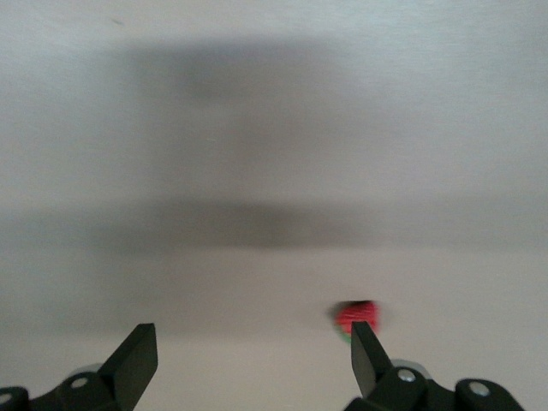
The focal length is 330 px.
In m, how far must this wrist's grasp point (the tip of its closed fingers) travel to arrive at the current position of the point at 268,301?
0.111

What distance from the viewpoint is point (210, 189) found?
0.235 metres

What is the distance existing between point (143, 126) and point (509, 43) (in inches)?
8.77

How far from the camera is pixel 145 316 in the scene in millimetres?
295

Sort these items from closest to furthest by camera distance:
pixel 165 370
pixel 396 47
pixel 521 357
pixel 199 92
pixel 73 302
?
pixel 396 47, pixel 199 92, pixel 521 357, pixel 73 302, pixel 165 370

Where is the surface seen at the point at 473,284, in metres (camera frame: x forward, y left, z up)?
(0.246, -0.148, -0.058)

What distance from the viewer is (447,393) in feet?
0.333

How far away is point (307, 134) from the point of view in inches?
8.32

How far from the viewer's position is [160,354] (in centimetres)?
31.4

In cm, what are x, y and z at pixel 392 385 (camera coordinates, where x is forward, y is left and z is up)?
(9.9, -3.5, -5.4)

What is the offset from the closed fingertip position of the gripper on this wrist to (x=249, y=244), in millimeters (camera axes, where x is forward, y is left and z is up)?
(87, 9, 31)

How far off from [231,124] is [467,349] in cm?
26.2

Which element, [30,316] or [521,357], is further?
[30,316]

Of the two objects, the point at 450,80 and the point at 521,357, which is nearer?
the point at 450,80

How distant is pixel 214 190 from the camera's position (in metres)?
0.235

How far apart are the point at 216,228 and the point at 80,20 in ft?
0.511

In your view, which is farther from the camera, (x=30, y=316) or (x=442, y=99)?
(x=30, y=316)

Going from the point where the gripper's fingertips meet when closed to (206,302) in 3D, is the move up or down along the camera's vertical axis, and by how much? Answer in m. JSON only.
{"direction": "down", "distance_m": 0.022}

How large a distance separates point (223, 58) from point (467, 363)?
12.07 inches

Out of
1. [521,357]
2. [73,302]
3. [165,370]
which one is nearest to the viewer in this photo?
[521,357]

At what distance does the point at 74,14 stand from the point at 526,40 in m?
0.257

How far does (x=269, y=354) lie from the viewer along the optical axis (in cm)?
29.9

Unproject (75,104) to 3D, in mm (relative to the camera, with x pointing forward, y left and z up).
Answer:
(219, 134, 68)

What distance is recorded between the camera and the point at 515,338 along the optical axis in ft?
0.864

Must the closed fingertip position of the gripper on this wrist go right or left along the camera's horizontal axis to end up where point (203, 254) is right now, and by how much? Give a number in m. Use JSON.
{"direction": "left", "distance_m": 0.046}

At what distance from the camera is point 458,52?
0.602 ft

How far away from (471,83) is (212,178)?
170 mm
